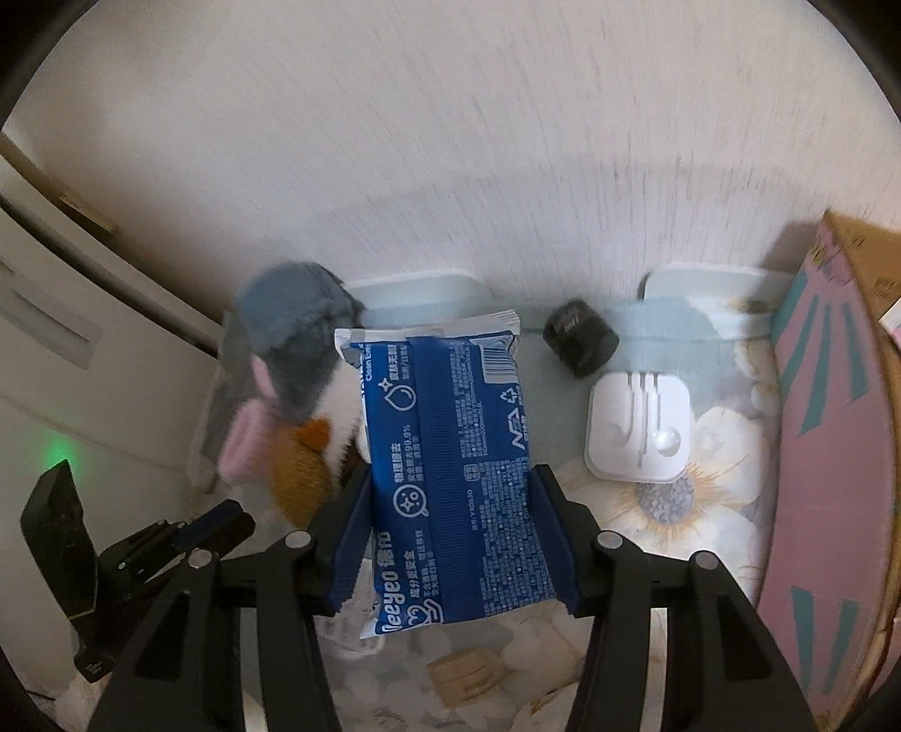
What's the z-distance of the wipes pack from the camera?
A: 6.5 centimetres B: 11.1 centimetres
B

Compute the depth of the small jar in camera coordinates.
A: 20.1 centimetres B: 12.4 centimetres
A

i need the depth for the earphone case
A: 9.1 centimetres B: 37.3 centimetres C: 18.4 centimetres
C

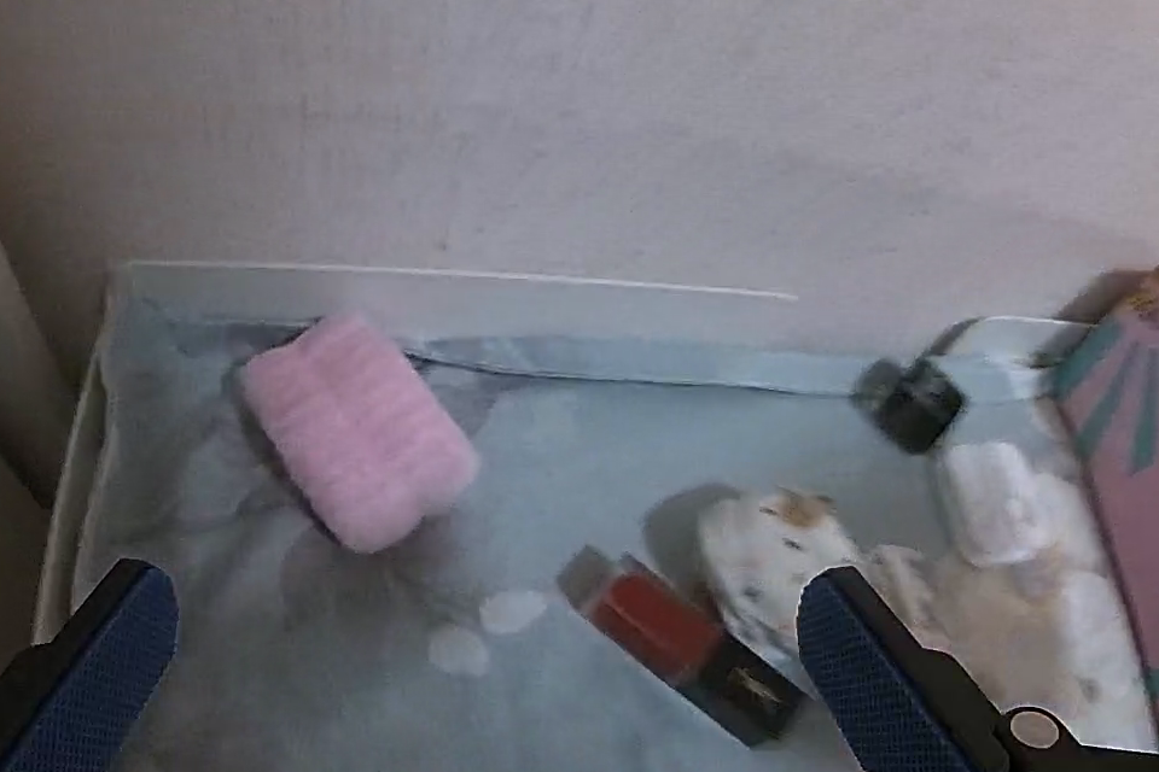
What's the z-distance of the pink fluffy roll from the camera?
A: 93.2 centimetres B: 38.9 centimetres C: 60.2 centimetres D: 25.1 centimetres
D

